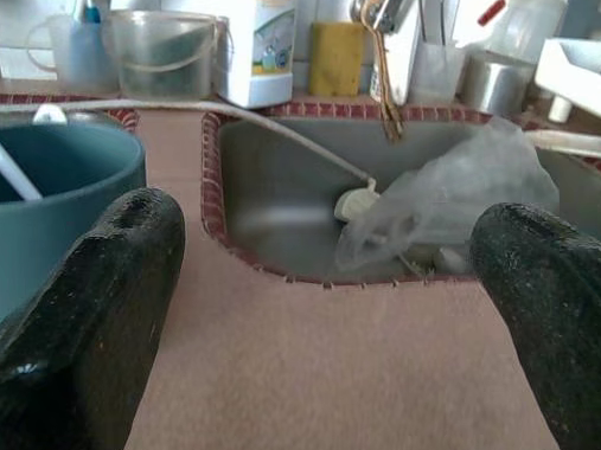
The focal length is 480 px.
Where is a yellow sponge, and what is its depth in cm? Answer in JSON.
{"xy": [337, 40], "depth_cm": 59.5}
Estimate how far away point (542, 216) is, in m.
0.090
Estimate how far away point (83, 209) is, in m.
0.154
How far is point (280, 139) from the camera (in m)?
0.567
